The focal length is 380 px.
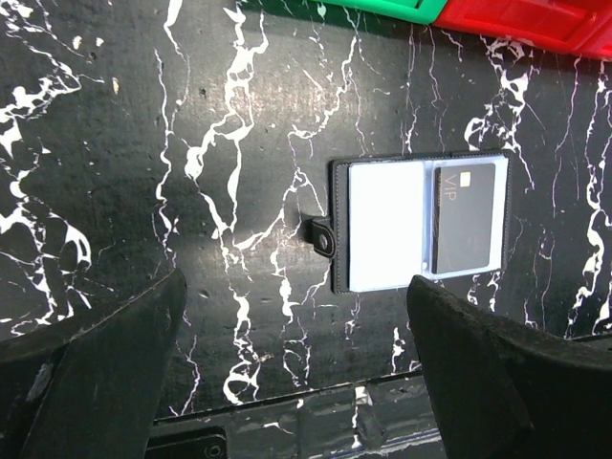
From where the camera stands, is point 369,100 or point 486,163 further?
point 486,163

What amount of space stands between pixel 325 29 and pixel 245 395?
27.1 cm

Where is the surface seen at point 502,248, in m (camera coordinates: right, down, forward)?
(0.172, 0.014, 0.316)

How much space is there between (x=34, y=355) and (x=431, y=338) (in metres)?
0.11

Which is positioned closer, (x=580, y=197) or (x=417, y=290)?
(x=417, y=290)

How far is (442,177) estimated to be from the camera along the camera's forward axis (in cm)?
28.3

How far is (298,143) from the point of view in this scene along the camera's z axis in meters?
0.26

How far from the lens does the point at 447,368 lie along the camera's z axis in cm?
10.8

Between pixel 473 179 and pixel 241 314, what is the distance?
0.20 metres

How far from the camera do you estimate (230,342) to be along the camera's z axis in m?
0.28

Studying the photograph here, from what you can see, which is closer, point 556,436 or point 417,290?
point 556,436

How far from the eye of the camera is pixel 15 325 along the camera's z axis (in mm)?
233

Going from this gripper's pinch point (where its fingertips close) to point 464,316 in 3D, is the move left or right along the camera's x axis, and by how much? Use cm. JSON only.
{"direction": "right", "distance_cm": 4.5}

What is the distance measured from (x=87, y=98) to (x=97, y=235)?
0.273 feet

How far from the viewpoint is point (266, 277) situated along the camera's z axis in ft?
0.90

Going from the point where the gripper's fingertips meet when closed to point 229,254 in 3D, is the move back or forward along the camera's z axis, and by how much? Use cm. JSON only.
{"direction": "forward", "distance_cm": 11.2}

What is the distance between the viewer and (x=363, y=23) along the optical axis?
0.25 metres

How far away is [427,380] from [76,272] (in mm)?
218

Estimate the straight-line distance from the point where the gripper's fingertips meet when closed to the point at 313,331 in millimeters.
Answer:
155

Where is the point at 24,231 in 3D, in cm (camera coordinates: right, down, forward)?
(-16.6, 0.0, 22.4)

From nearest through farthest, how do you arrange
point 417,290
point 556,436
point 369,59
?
1. point 556,436
2. point 417,290
3. point 369,59

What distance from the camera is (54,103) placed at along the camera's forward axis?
0.706 feet

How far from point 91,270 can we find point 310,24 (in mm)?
214

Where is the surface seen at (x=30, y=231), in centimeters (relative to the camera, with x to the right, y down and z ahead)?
(-16.4, 0.0, 22.5)

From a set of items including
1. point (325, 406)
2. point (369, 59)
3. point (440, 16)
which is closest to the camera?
point (440, 16)

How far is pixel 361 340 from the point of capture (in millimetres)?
307

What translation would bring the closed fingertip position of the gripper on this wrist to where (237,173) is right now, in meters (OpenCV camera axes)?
(-0.040, -0.058, 0.103)
